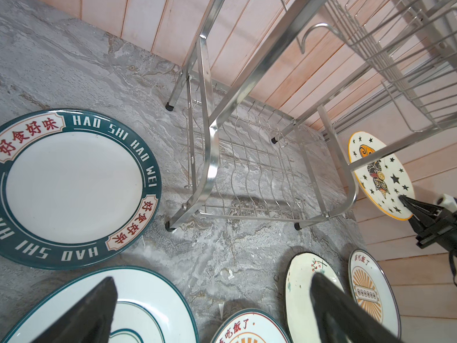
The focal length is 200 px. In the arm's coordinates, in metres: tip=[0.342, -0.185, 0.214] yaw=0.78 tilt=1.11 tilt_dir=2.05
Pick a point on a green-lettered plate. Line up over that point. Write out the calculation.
Green-lettered plate: pixel (60, 187)
Spot straight below the gripper: (133, 294)
Offset right in the image ≈ -0.109 m
Offset up in the image ≈ 0.108 m
Image right, in the arm's axes = (cos(yaw), sin(yaw)) = (cos(0.78), sin(0.78)) = (0.711, 0.703)
Image up, in the arm's axes = (-sin(yaw), cos(yaw)) = (-0.703, 0.711)
Move = offset right * image right + offset up * image up = -0.109 * (0.711, 0.703) + 0.108 * (-0.703, 0.711) = (-0.153, 0.000) m
Goal = tip + move = (0.342, -0.185) + (-0.153, 0.000) = (0.189, -0.185) m
Distance to move = sqrt((-0.153)^2 + 0.000^2) = 0.153 m
Lined up before moving (within 0.02 m)? 0.153 >= 0.02, so no
